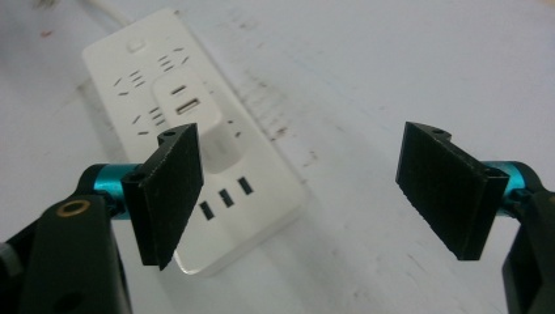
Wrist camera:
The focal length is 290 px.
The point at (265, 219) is 1.2 inches above the table.
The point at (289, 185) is 1.2 inches above the table.
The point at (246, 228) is 1.2 inches above the table.
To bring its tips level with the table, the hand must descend 3.7 inches.
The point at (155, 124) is 1.2 inches above the table.
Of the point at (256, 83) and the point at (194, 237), the point at (256, 83) is lower.
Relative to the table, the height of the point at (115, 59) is 1.2 inches.
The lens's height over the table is 7.8 inches.
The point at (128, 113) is 1.2 inches above the table.
